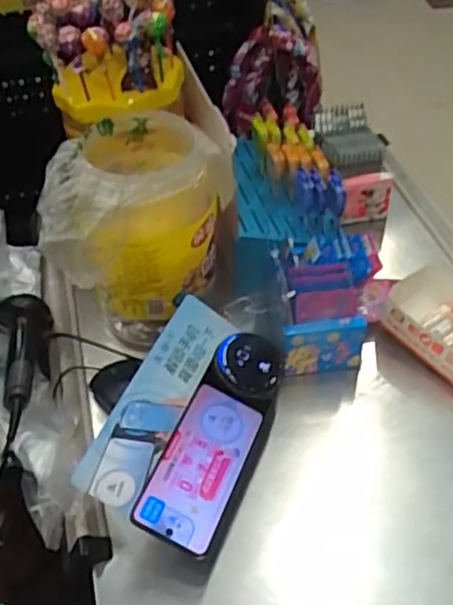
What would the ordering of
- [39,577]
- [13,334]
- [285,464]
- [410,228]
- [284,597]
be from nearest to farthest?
[284,597] → [285,464] → [13,334] → [39,577] → [410,228]

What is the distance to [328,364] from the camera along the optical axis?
0.745 m

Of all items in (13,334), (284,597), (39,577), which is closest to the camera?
(284,597)

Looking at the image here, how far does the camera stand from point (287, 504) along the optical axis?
0.633 m

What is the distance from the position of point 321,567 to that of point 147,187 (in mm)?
386

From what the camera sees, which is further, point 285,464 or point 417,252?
point 417,252

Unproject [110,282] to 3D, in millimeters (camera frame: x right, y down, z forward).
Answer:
(-125, -22, 714)

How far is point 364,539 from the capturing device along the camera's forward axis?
604 mm

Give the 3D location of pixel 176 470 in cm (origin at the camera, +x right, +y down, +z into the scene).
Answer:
(-4.5, 15.0, 59.2)

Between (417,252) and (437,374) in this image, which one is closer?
(437,374)

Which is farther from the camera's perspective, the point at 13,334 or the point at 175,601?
the point at 13,334

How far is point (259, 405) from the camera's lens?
660mm

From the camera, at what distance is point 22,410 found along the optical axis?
69.6cm

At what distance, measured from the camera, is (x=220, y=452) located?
61.6 cm

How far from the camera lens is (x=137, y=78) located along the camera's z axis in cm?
74.2

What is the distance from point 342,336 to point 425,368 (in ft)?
0.353

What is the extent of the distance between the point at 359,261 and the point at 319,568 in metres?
0.334

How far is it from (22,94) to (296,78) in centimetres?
44.8

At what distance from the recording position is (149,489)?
573 mm

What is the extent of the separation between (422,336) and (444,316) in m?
0.063

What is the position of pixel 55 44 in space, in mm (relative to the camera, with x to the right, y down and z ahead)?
(-188, -283, 726)

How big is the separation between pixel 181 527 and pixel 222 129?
41.1 cm

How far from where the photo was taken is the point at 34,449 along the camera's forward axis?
671mm
